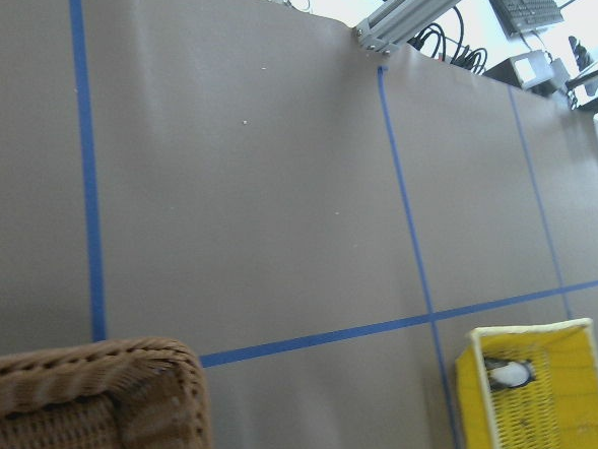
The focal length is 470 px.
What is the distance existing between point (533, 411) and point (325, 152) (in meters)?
0.461

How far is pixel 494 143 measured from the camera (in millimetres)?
777

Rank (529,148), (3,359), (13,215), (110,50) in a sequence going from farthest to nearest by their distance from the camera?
(529,148) > (110,50) > (13,215) > (3,359)

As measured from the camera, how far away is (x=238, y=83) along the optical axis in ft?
1.697

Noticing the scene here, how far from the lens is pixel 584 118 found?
100.8cm

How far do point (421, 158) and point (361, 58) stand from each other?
160mm

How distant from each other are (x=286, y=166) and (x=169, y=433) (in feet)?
1.040

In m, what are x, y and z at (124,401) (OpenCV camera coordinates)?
(-0.133, 0.135, 0.355)

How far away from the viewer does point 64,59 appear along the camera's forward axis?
382mm

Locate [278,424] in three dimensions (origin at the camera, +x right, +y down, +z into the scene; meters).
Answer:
(-0.020, 0.199, 0.466)

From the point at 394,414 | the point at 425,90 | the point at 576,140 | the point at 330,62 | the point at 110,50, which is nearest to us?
the point at 110,50

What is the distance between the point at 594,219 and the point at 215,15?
2.657 feet

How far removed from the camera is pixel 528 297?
73.0 cm

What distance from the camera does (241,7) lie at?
21.33 inches

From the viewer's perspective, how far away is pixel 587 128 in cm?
100.5

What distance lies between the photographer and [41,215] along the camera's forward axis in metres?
0.347

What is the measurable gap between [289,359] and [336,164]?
24.7 cm

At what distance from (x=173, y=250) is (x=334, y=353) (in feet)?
0.704

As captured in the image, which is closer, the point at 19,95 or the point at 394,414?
the point at 19,95

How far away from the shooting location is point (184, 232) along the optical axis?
17.08 inches

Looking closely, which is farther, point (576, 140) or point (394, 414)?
point (576, 140)

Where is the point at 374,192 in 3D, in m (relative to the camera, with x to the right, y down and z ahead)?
(0.096, -0.041, 0.607)

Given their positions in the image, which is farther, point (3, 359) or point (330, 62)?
point (330, 62)
